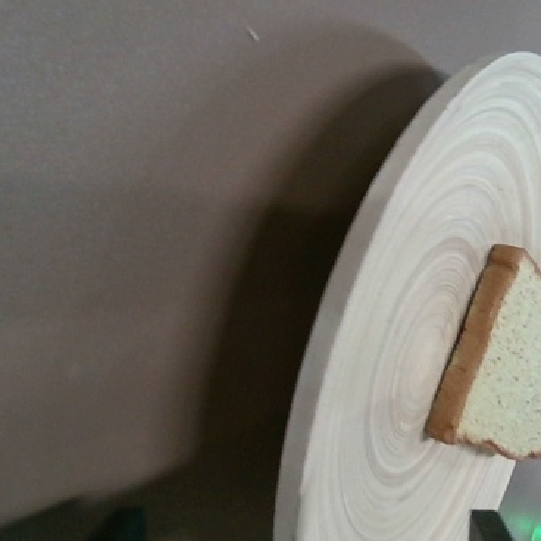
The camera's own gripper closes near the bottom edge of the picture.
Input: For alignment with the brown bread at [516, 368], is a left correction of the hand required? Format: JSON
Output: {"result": false}
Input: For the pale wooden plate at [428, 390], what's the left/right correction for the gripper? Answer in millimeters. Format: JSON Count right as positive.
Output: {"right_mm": 54}
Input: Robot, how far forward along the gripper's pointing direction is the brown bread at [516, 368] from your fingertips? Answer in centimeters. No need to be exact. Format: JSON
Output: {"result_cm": 18}
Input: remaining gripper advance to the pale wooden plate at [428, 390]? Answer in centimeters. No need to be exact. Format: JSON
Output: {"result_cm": 13}
